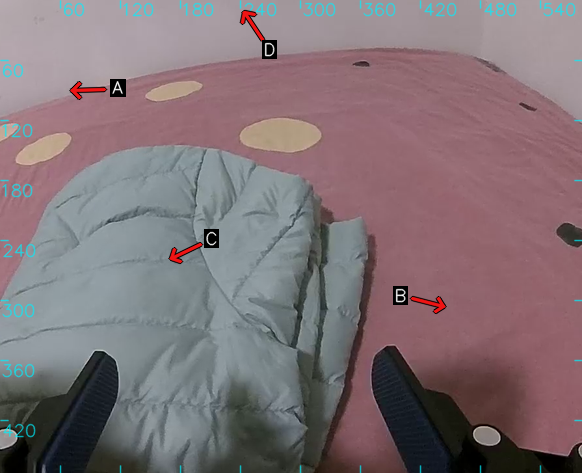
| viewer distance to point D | 733 mm. |
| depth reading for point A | 739 mm. |
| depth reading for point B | 295 mm. |
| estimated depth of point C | 239 mm. |
